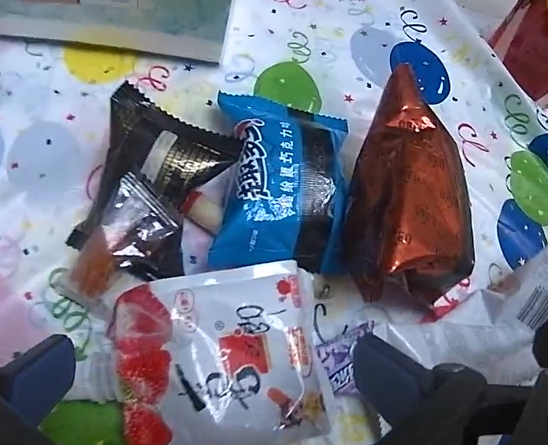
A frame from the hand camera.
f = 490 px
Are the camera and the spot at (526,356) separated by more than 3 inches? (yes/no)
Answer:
Yes.
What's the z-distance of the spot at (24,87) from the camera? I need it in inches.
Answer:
9.1 inches.
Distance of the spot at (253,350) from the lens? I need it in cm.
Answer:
17.5 centimeters.
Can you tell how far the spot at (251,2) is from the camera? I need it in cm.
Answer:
28.7 centimeters.
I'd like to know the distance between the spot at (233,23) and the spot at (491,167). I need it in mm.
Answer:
178 millimeters.
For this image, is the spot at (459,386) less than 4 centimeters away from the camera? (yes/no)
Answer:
No.
